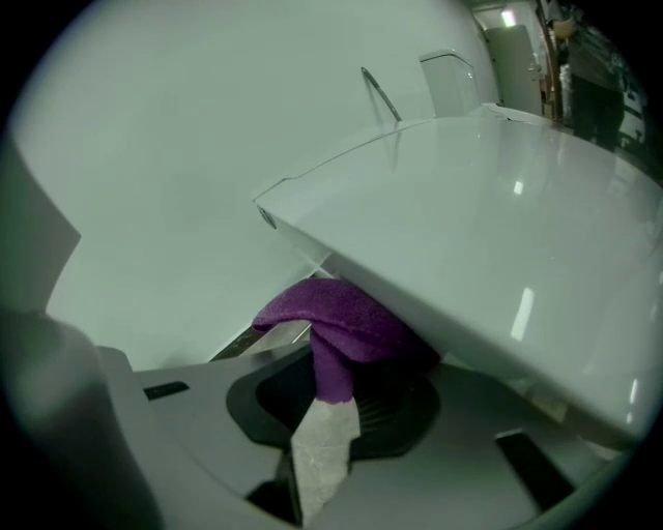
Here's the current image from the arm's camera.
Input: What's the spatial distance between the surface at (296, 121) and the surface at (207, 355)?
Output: Around 1.099m, point to point.
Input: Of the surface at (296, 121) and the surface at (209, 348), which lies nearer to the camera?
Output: The surface at (296, 121), by the look of it.
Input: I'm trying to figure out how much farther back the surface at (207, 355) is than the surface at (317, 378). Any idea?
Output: About 0.502m.
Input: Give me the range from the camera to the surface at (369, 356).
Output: It's about 0.076m away.
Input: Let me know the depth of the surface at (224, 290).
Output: The depth is 0.547m.
